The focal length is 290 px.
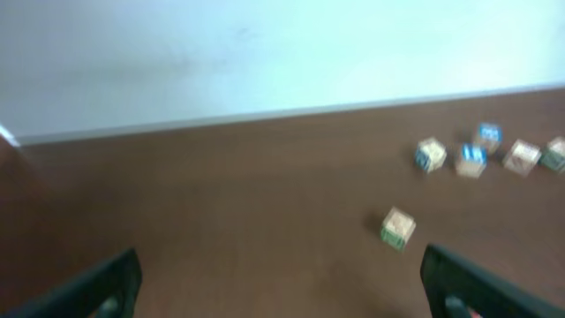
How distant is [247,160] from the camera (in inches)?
19.86

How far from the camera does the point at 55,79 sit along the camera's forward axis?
50.9 centimetres

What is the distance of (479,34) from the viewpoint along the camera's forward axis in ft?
1.611

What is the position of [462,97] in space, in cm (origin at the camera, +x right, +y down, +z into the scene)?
(36.0, -12.5, 57.3)

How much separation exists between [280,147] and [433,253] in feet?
1.431

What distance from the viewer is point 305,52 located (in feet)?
1.639

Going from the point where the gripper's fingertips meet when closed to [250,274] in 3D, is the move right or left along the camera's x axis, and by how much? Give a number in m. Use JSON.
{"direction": "left", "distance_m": 0.041}

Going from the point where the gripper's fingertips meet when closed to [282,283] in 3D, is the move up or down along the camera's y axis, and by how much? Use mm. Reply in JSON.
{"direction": "down", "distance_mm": 118}

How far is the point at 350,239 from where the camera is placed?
384 mm

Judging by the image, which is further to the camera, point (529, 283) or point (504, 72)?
point (504, 72)

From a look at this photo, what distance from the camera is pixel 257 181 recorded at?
1.537 feet

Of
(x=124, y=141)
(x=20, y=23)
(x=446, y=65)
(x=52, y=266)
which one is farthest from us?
(x=124, y=141)

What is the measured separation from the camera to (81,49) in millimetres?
472

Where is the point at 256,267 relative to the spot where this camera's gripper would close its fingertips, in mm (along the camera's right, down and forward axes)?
(-34, 105, 274)

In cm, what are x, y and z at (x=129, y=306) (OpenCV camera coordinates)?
(-4.7, 4.5, 8.7)

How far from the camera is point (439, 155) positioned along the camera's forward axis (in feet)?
1.436

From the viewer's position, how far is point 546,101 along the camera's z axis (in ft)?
1.779

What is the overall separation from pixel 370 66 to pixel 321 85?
9.4 cm

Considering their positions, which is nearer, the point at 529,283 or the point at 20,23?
the point at 529,283

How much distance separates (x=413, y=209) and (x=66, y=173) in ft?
1.964

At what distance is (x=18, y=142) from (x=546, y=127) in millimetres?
1020

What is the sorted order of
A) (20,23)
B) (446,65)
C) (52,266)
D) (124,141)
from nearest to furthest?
(52,266), (20,23), (446,65), (124,141)

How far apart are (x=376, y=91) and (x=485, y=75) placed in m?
0.211

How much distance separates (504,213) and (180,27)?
1.818ft

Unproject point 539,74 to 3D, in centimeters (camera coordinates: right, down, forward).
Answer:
(50.5, -16.8, 56.0)

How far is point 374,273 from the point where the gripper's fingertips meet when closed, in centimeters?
29.9

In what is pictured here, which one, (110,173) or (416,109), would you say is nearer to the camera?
(110,173)
